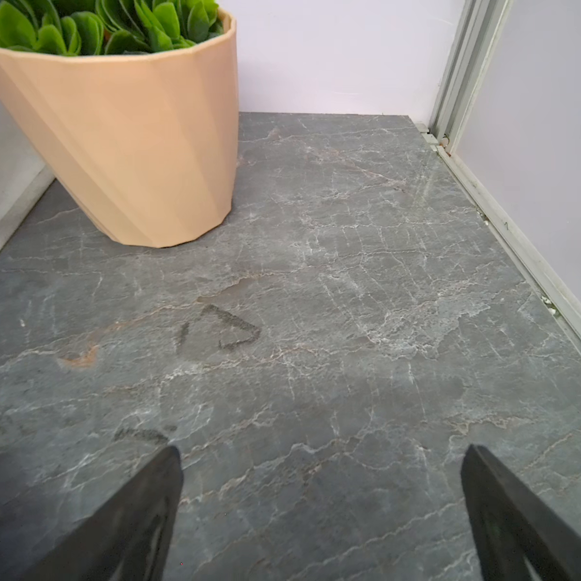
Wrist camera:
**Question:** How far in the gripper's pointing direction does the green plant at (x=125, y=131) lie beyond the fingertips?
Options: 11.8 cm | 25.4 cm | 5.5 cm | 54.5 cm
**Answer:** 11.8 cm

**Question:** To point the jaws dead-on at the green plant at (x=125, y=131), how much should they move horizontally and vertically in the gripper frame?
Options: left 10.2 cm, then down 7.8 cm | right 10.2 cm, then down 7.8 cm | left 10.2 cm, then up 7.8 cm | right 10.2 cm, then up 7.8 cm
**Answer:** left 10.2 cm, then up 7.8 cm

